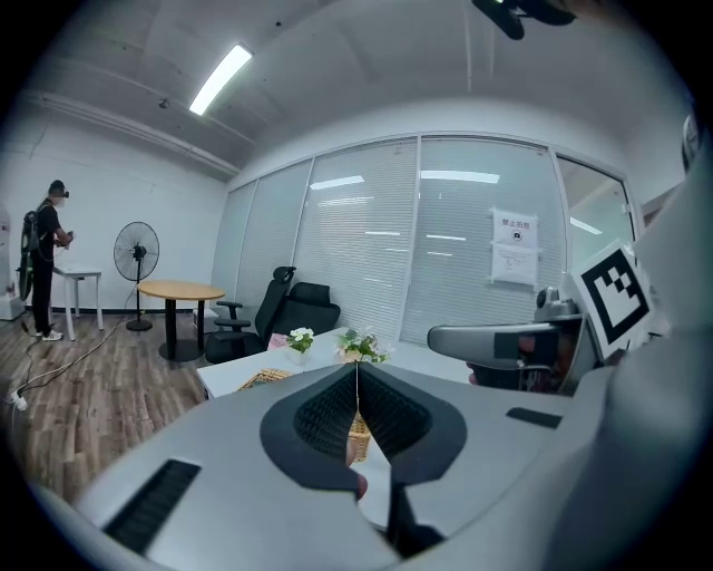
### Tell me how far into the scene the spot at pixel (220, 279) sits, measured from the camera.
238.9 centimetres.

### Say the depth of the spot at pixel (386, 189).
124.9 centimetres.

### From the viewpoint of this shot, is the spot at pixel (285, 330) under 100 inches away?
Yes.

